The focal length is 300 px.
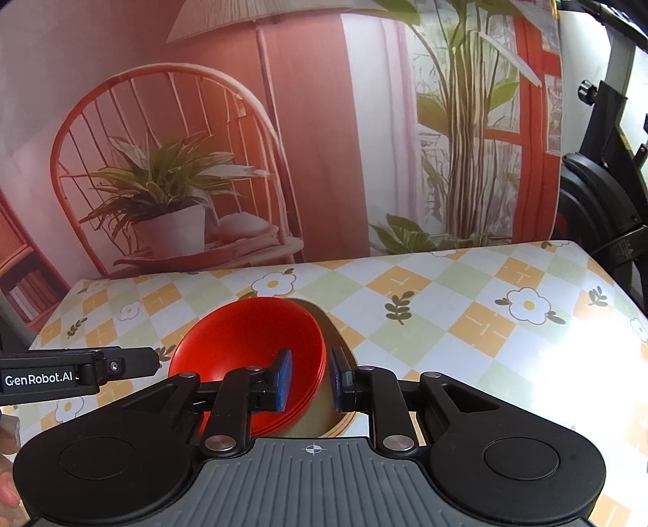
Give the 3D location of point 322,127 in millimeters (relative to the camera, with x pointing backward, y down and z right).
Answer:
(-395, -223, 18)

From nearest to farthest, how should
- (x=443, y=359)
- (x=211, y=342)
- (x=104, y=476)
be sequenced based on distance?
(x=104, y=476) → (x=211, y=342) → (x=443, y=359)

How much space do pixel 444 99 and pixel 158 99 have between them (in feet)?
1.365

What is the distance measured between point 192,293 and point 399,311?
0.275 m

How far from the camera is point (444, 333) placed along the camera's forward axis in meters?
0.278

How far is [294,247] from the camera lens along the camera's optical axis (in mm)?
530

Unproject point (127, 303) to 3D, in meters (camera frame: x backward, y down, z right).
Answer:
(-0.411, 0.032, -0.286)

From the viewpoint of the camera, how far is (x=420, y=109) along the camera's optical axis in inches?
14.82

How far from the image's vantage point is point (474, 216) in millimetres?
482

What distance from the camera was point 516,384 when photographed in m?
0.216

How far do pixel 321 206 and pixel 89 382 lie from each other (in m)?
0.432

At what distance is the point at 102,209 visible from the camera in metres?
0.434

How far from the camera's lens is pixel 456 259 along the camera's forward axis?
36.4cm

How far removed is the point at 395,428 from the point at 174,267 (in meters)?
0.547

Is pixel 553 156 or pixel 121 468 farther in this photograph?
pixel 553 156

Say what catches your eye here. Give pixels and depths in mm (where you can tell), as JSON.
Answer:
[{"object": "plates", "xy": [324, 410]}, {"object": "red bowls", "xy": [247, 345], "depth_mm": 198}]

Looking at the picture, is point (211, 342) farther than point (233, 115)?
No

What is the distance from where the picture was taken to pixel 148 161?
0.397m
